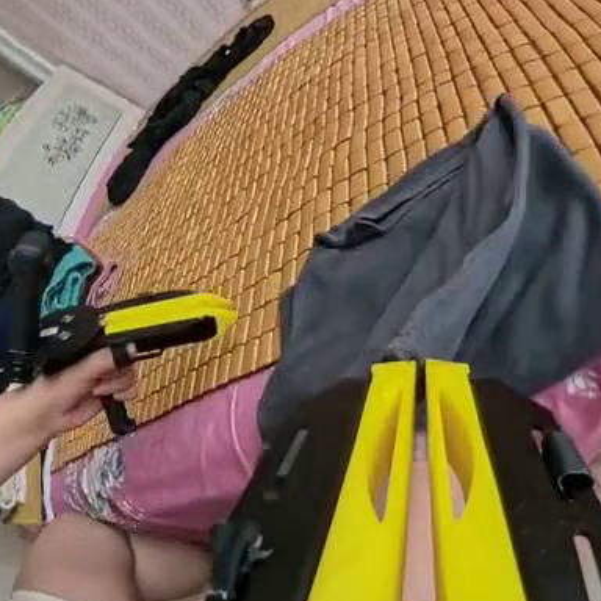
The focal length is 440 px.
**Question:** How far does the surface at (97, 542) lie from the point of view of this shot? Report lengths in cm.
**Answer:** roughly 60.0 cm

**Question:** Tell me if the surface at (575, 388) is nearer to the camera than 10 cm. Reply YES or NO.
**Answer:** NO

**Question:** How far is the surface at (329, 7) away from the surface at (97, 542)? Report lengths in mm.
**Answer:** roughly 1165 mm

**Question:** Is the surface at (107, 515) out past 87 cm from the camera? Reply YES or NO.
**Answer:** NO

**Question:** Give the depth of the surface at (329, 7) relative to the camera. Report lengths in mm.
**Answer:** roughly 937 mm

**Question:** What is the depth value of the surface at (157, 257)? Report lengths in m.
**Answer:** roughly 0.808 m

